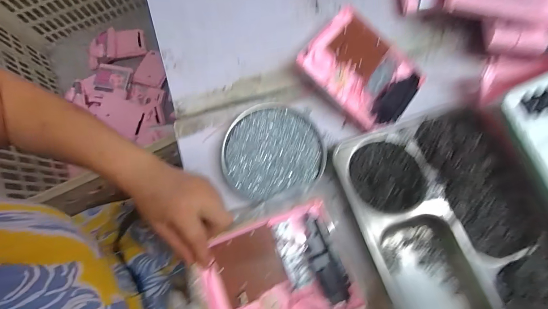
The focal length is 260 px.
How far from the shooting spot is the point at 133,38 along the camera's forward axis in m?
1.08

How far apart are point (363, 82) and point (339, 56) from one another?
5.0 centimetres

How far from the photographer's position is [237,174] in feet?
1.14

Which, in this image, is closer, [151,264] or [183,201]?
[183,201]

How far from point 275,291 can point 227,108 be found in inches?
9.90

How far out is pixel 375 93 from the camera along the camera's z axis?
0.36 metres

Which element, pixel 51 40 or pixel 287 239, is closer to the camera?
pixel 287 239

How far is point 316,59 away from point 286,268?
27.5cm

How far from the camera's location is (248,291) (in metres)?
0.30

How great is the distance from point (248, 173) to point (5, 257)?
0.23m

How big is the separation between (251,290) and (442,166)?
279mm

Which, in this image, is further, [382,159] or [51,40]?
[51,40]

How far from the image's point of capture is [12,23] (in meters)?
0.99

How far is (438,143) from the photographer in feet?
1.08

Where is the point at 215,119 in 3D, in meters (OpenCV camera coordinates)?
(-0.086, -0.051, 0.376)

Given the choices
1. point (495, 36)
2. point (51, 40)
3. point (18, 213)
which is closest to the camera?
point (18, 213)

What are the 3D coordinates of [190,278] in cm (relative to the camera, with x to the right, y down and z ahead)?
(-9.6, 14.2, 29.6)

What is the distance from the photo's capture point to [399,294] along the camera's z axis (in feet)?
1.03

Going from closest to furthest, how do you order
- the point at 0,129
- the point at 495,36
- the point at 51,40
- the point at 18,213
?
the point at 18,213 < the point at 0,129 < the point at 495,36 < the point at 51,40

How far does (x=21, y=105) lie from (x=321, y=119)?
37.2 cm

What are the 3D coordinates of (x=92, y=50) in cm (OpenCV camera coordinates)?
(-74.3, -42.5, 105.1)

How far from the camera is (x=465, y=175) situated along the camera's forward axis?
0.31 metres

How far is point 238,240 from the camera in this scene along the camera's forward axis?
31.0 cm
